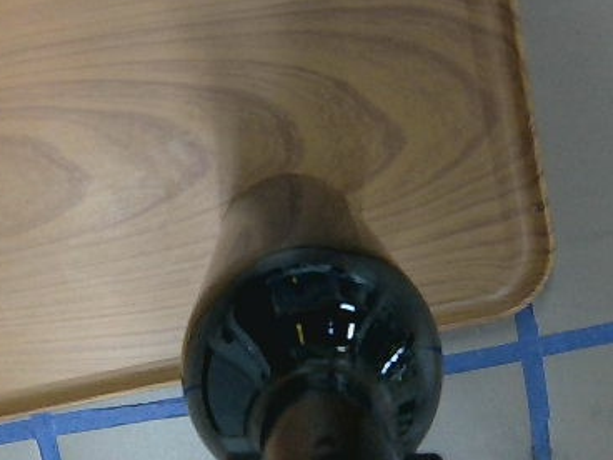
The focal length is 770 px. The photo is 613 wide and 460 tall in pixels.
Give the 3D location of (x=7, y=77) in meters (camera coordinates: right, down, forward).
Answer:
(-0.137, -0.070, 0.347)

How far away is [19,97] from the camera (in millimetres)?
349

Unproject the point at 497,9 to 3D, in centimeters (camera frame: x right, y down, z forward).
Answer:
(8.6, -10.0, 35.0)

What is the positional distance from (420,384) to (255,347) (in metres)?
0.046

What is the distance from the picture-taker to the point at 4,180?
1.164 feet

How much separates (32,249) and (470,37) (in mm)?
226

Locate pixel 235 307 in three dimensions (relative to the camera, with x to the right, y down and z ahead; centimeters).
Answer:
(-1.8, 2.0, 19.9)

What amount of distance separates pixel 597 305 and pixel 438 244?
3.32 inches

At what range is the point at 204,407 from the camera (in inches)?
8.02

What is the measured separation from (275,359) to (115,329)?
0.200 metres

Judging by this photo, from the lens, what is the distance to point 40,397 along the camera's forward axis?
0.374 meters

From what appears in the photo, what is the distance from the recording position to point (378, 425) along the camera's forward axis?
0.547 feet

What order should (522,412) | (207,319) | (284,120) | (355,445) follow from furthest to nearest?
(522,412) > (284,120) > (207,319) > (355,445)

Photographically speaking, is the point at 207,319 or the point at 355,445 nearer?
the point at 355,445

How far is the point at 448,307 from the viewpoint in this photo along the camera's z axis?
0.374m

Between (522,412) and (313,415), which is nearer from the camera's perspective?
(313,415)

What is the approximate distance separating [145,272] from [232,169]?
0.065 metres

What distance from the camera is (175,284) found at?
367 mm

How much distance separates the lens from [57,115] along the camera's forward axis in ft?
1.151

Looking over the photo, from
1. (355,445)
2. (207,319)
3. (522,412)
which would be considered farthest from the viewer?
(522,412)

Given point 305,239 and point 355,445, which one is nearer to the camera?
point 355,445

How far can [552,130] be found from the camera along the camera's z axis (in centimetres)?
36.4

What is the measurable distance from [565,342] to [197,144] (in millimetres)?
203
